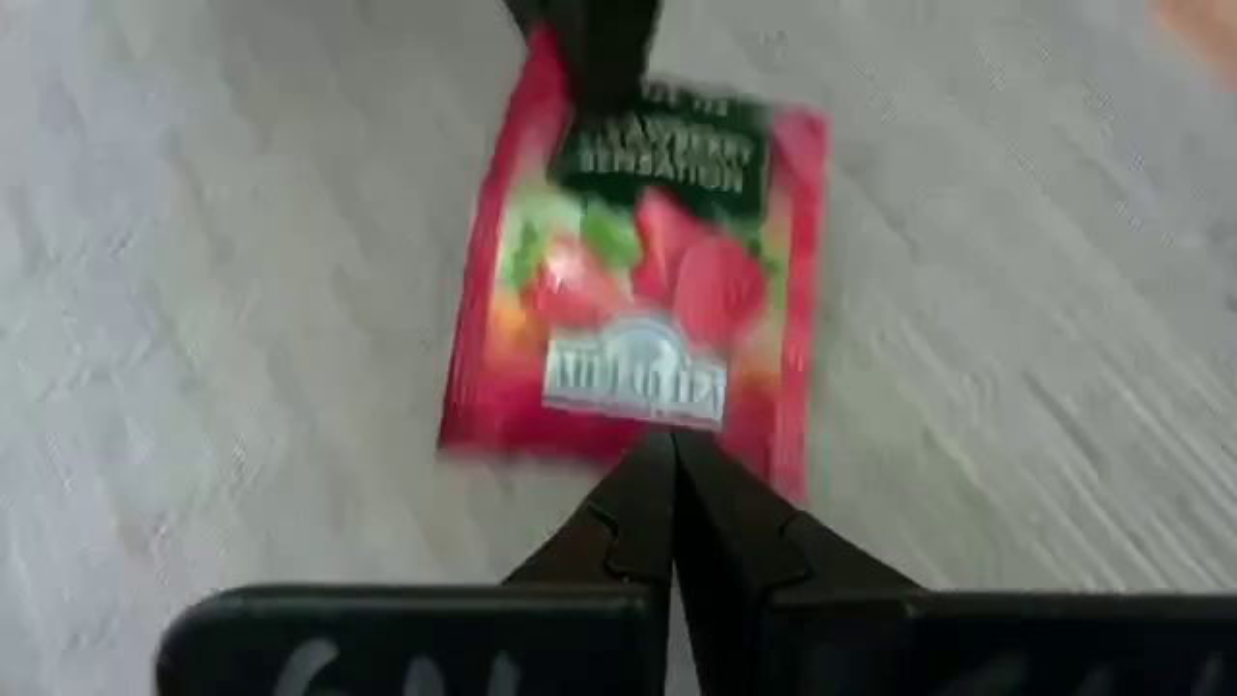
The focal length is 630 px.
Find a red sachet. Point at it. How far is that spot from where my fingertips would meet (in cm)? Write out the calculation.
Where the fingertips would meet: pixel (682, 464), depth ≈ 11.0 cm
Red sachet: pixel (632, 327), depth ≈ 10.4 cm
Forward = object depth - fingertip depth = 10.4 - 11.0 = -0.6 cm
Right of the fingertips ≈ -0.9 cm
Down from the fingertips ≈ -2.4 cm
Total distance = √(forward² + right² + down²) = √((-0.6)² + (-0.9)² + (-2.4)²) = 2.6 cm
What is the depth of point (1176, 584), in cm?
10.9
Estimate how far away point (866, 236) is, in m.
0.131
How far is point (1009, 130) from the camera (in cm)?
14.7
